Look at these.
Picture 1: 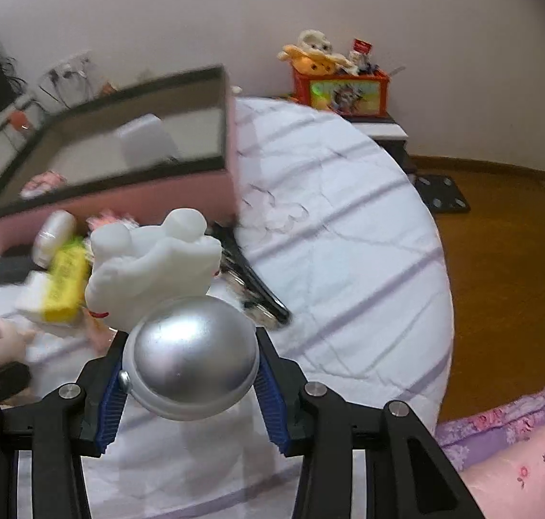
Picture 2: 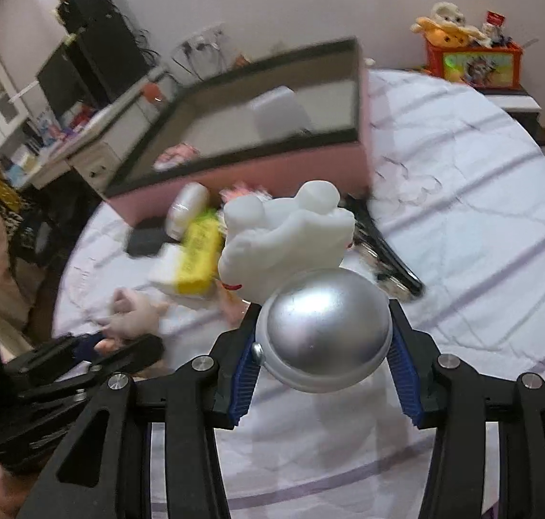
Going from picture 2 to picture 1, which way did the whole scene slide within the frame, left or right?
Left
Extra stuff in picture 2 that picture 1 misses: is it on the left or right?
Left
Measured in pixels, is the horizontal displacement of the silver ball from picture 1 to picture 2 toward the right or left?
Right
